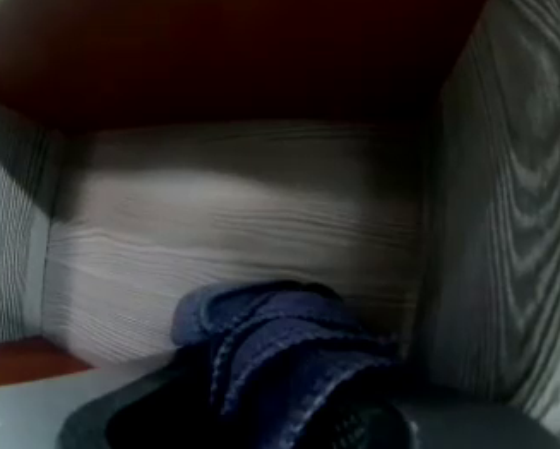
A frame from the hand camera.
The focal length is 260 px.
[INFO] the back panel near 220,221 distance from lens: 16.1 centimeters
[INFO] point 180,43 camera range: 9.6 centimeters
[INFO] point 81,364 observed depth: 16.3 centimeters
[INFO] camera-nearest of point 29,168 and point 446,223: point 446,223
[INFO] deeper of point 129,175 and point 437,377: point 129,175
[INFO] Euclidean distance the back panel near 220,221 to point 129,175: 9.0 centimeters
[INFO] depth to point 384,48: 9.1 centimeters
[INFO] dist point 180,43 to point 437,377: 17.3 centimeters
